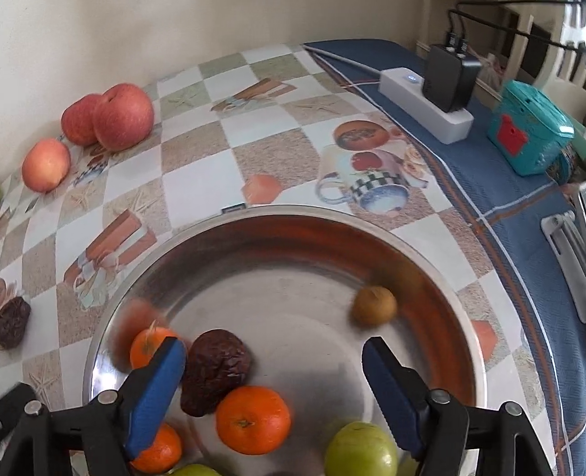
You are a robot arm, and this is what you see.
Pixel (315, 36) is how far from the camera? Depth: 38.0 centimeters.
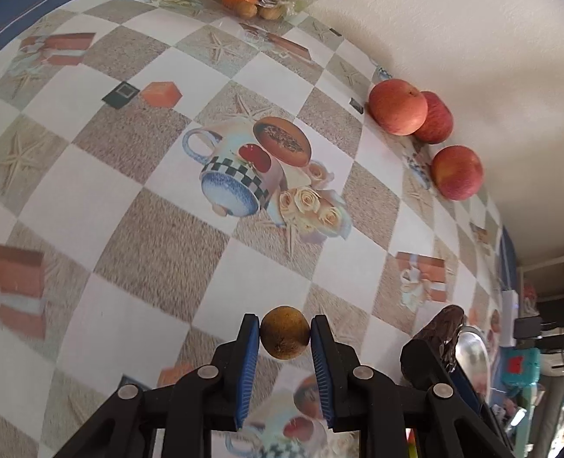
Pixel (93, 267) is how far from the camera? Depth: 12.0 centimeters.
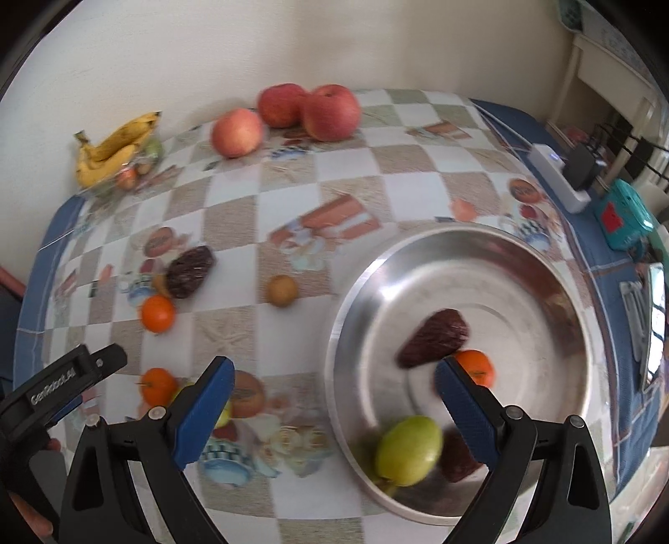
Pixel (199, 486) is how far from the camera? Depth: 14.3 centimeters.
